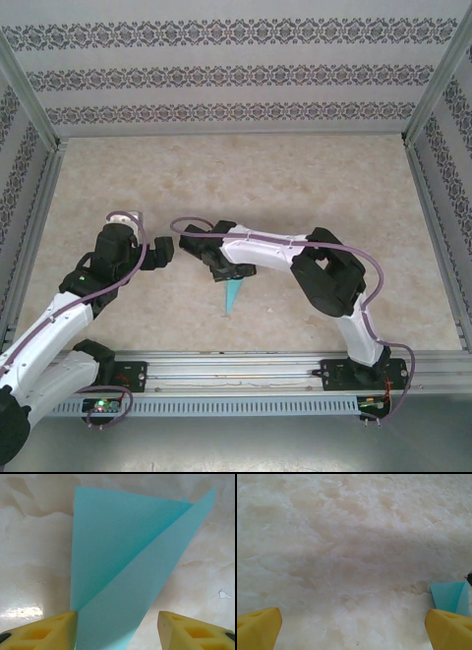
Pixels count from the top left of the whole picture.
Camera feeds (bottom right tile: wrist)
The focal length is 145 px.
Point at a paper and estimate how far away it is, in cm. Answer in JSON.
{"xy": [448, 597], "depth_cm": 26.8}
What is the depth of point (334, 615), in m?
0.22
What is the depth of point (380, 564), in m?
0.28
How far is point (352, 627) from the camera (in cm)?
22.1
